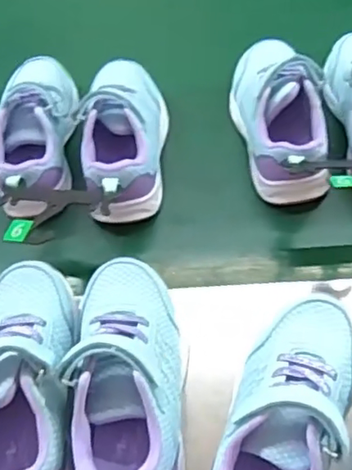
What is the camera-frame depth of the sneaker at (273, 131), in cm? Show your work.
Edge pixels: (270, 39), (286, 204)
Real span across the line of sight ≈ 15.0 cm
Apparent span = √((286 - 270)² + (204 - 39)²) = 166 px
Focal length ≈ 600 px
Distance from the camera = focal length × real span / apparent span = 600 × 15.0 / 166 = 54.2 cm
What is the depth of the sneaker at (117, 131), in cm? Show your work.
Edge pixels: (122, 59), (122, 223)
Real span across the line of sight ≈ 14.9 cm
Apparent span = 223 - 59 = 164 px
Distance from the camera = focal length × real span / apparent span = 600 × 14.9 / 164 = 54.5 cm
